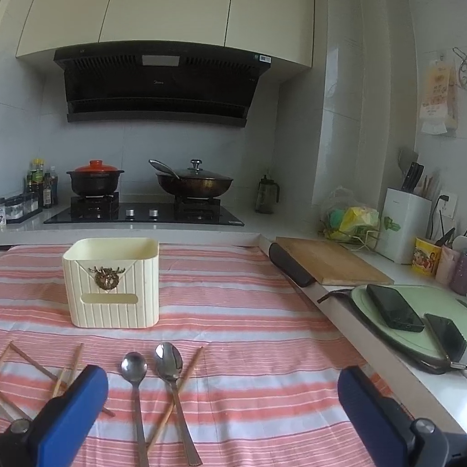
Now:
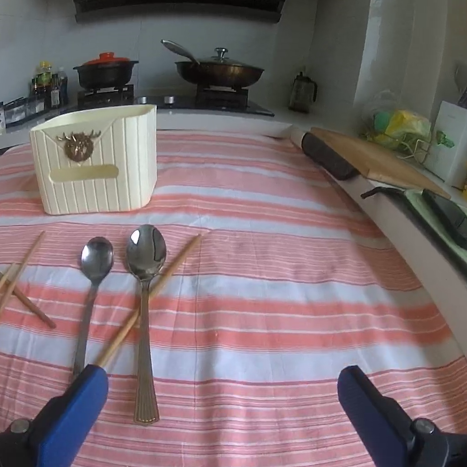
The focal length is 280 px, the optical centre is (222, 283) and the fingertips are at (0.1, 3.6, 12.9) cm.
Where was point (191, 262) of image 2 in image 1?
[200, 367]
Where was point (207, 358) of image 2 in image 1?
[223, 428]
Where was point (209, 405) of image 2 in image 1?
[230, 454]
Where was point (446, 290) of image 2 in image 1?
[383, 363]
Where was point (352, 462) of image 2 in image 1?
out of view
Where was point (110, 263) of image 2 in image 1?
[145, 371]
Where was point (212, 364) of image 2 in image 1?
[227, 431]
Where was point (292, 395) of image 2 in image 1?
[278, 444]
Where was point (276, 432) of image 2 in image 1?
[272, 464]
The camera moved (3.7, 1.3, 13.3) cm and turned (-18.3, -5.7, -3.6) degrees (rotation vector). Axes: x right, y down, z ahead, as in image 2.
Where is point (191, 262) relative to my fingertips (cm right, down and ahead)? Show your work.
Same point in image 1: (200, 367)
Lens distortion: small
Corrected for the turn = (200, 367) rotated by (18.3, 5.7, 3.6) degrees = (226, 274)
Shift in x = 226 - 191 = 35 px
Pixels from centre = 226 - 222 = 4 px
Depth = (focal length · move right - pixels from centre · move ahead) / shift = (280 · 3.7 - 4 · 13.3) / 35 = (1036 - 53.2) / 35 = 982.8 / 35 = 28.1 cm
Right of the camera = (x - centre x) · depth / focal length = (191 - 222) · 28.1 / 280 = -3.1 cm
Down from the camera = (y - centre y) · depth / focal length = (262 - 283) · 28.1 / 280 = -2.1 cm
Offset = (right, down, depth) - fingertips = (-3.1, -2.1, 28.1) - (0.1, 3.6, 12.9) = (-3.2, -5.7, 15.2) cm
Is that point where the fingertips would close? no
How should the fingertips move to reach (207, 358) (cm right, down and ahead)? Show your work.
Same point in image 1: (223, 428)
Lens distortion: noticeable, but triangulation still works here
Corrected for the turn = (223, 428) rotated by (18.3, 5.7, 3.6) degrees = (244, 329)
Shift in x = 244 - 207 = 37 px
Pixels from centre = 244 - 222 = 22 px
Depth = (focal length · move right - pixels from centre · move ahead) / shift = (280 · 3.7 - 22 · 13.3) / 37 = (1036 - 292.6) / 37 = 743.4 / 37 = 20.1 cm
Right of the camera = (x - centre x) · depth / focal length = (207 - 222) · 20.1 / 280 = -1.1 cm
Down from the camera = (y - centre y) · depth / focal length = (358 - 283) · 20.1 / 280 = 5.4 cm
Offset = (right, down, depth) - fingertips = (-1.1, 5.4, 20.1) - (0.1, 3.6, 12.9) = (-1.2, 1.8, 7.2) cm
Is that point where the fingertips would close? no
